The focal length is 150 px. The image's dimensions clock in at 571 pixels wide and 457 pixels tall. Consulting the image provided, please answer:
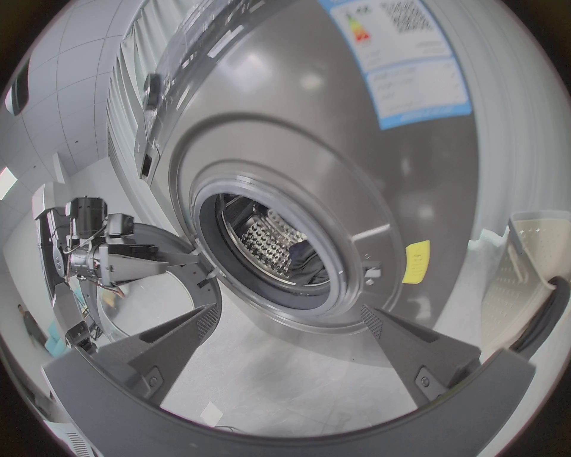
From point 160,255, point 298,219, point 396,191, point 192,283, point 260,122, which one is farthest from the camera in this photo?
point 192,283

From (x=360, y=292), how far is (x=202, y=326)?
0.193 metres

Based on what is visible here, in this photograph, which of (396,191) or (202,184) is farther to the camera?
(202,184)

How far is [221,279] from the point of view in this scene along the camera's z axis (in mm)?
432

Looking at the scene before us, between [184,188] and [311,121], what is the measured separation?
26.6cm

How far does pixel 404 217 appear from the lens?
10.6 centimetres

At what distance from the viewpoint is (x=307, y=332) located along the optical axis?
1.106 ft

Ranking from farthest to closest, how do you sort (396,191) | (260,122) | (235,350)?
(235,350) → (260,122) → (396,191)

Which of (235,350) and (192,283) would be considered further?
(235,350)

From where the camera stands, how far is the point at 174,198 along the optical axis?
292mm

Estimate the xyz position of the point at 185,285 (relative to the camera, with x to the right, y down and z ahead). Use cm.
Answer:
(-26.6, 15.2, 35.3)

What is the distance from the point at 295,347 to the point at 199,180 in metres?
0.640

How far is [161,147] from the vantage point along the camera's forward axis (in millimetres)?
202

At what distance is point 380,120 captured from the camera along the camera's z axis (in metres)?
0.078

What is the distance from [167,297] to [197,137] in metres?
0.405

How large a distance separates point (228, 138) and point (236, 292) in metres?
0.421

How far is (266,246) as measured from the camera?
61.2cm

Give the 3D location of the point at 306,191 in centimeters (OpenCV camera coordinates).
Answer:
(2.1, -3.6, 14.7)

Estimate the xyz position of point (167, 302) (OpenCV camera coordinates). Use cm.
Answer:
(-32.0, 20.3, 33.2)

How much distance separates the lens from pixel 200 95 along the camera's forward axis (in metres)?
0.119

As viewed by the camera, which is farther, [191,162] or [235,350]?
[235,350]

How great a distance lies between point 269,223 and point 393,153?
0.575 meters

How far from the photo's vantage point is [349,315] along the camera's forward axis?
232mm
